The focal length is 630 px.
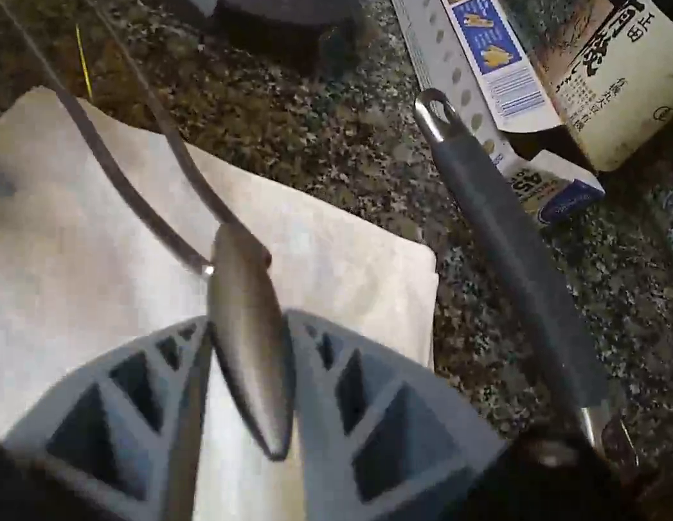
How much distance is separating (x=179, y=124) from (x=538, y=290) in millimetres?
178

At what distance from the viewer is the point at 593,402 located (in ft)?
0.815

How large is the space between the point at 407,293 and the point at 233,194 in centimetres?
7.2

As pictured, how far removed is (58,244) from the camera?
6.91 inches

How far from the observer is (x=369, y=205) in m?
0.328

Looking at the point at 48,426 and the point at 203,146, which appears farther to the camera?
the point at 203,146

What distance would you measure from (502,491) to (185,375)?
4.7cm

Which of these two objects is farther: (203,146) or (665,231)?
(665,231)

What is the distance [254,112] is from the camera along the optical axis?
1.071ft

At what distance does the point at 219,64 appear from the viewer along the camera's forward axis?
33.5cm

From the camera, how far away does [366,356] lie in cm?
10.5

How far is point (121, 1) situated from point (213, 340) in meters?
0.284

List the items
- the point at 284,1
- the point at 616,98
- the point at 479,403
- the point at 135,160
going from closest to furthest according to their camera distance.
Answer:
the point at 135,160 → the point at 479,403 → the point at 284,1 → the point at 616,98

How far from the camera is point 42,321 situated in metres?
0.161

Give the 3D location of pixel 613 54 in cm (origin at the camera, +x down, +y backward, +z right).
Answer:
(-11.8, -36.3, 16.6)

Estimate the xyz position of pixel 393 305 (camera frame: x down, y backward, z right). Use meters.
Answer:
(0.017, -0.228, 0.020)

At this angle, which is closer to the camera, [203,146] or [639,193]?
[203,146]

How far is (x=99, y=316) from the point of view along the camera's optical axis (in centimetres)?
17.2

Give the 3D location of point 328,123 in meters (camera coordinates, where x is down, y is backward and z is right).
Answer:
(-0.076, -0.352, -0.002)

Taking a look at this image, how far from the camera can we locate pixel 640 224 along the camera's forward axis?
0.456 m

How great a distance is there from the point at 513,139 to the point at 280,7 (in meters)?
0.145

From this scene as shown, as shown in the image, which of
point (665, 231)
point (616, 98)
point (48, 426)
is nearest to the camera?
point (48, 426)

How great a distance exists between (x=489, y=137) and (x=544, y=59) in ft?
0.538
